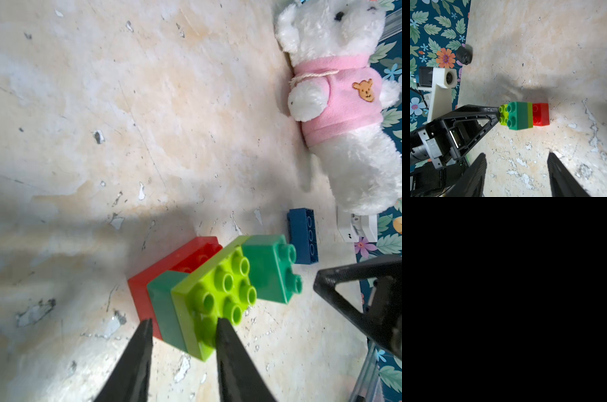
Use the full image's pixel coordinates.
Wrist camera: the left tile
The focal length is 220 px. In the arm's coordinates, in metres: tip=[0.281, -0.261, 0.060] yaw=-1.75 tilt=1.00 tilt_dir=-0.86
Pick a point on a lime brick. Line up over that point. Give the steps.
Lime brick: pixel (211, 290)
Spot straight below the gripper: (187, 329)
Offset right in the picture ≈ 0.010 m
Offset up in the picture ≈ 0.014 m
Picture right, in the arm's axes = (cos(yaw), sin(yaw)) = (cos(-1.75), sin(-1.75)) = (-0.178, -0.984)
Picture up, in the arm's axes = (-sin(yaw), cos(yaw)) = (0.984, -0.178)
Move = offset right · picture right + offset up · picture up = 0.010 · (-0.178, -0.984) + 0.014 · (0.984, -0.178) = (0.012, -0.012) m
New position = tip + move = (0.281, -0.261) + (0.012, -0.012) = (0.293, -0.273) m
Length of the move = √(0.012² + (-0.012)²) = 0.017 m
Already lined up (within 0.02 m)? 0.017 < 0.02, so yes
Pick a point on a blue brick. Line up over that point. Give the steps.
Blue brick: pixel (303, 236)
Spot straight below the gripper: (187, 329)
Offset right in the picture ≈ 0.224 m
Offset up in the picture ≈ 0.053 m
Picture right, in the arm's axes = (cos(yaw), sin(yaw)) = (cos(-1.75), sin(-1.75)) = (-0.178, -0.984)
Picture up, in the arm's axes = (-sin(yaw), cos(yaw)) = (0.984, -0.178)
Move = offset right · picture right + offset up · picture up = 0.224 · (-0.178, -0.984) + 0.053 · (0.984, -0.178) = (0.012, -0.230) m
New position = tip + move = (0.281, -0.261) + (0.012, -0.230) = (0.293, -0.491) m
Length of the move = √(0.012² + (-0.230)²) = 0.230 m
Already lined up (within 0.02 m)? 0.230 ≥ 0.02, so no
